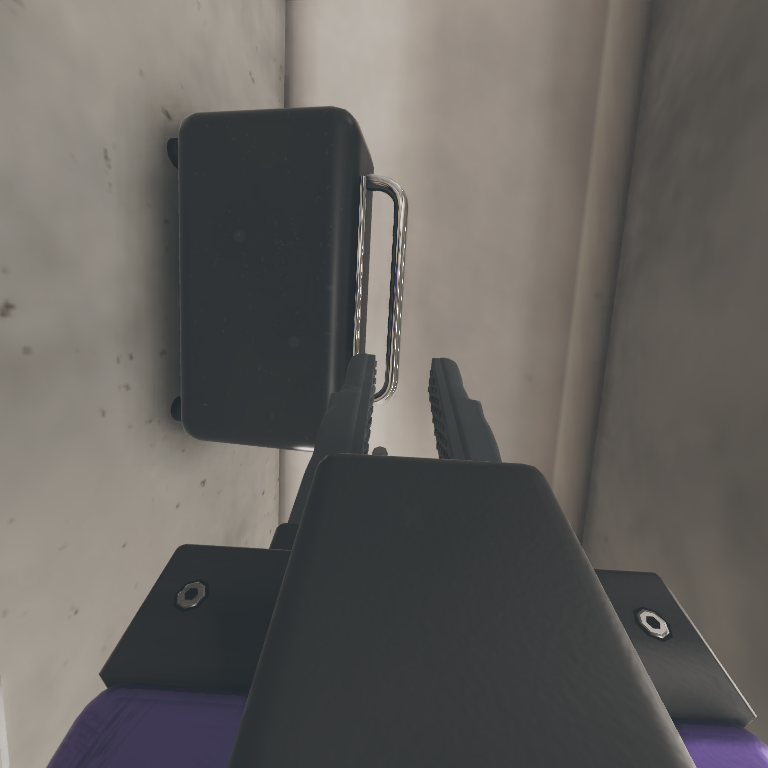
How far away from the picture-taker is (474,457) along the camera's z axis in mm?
101

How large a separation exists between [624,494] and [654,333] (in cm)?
16.6

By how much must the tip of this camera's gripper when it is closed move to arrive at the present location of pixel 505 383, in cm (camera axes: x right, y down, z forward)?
(15.1, 0.5, 31.3)

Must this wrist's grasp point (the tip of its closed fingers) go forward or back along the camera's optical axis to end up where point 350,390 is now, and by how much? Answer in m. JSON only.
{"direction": "back", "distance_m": 0.037}

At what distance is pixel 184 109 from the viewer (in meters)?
0.30

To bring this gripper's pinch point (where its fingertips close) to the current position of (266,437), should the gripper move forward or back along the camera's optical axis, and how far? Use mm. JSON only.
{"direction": "forward", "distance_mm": 119}

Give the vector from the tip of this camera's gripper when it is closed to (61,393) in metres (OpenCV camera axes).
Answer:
(-0.203, 0.011, 0.053)

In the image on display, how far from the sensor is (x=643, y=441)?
35.2 centimetres

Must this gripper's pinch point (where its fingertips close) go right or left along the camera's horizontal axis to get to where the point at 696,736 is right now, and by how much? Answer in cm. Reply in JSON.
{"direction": "right", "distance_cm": 2.7}

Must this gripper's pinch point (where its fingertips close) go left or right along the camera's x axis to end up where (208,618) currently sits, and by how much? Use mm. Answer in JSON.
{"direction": "left", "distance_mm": 33}

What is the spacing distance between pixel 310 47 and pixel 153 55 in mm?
287

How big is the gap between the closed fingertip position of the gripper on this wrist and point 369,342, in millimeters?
342

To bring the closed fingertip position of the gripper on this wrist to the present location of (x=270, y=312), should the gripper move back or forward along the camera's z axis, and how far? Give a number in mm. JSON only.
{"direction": "forward", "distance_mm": 106}

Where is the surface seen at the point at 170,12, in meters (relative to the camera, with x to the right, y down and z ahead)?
(-0.164, -0.285, 0.282)

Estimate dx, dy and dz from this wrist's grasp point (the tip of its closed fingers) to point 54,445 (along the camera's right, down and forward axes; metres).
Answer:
(-0.206, 0.042, 0.051)

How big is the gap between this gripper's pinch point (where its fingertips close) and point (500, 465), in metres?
0.12

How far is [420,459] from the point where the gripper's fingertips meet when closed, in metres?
0.12

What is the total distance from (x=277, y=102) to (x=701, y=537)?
0.61m

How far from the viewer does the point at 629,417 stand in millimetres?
381

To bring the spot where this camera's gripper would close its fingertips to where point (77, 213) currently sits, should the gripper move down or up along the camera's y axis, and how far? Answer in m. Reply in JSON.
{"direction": "up", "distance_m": 0.098}
